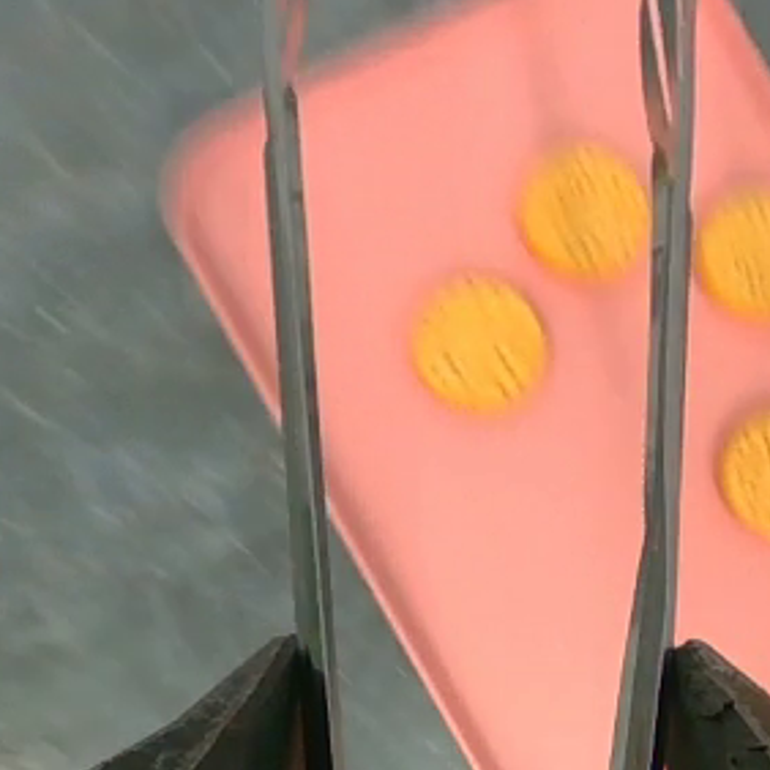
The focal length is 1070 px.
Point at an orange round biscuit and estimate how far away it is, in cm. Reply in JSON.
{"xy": [479, 337], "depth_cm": 38.2}
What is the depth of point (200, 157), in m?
0.384
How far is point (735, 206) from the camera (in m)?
0.397
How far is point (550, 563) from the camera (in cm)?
38.8
